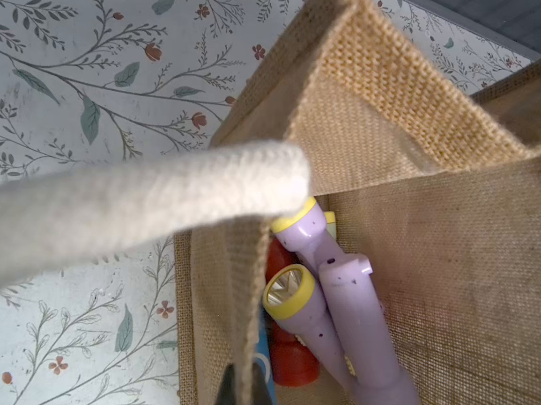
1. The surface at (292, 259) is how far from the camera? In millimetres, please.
251 mm
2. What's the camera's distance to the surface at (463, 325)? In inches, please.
8.8 in
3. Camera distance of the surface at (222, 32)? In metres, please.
0.338 m
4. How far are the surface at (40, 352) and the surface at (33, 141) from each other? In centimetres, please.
15.8 cm
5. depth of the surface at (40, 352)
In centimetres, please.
22.7 cm
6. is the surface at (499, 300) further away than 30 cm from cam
no
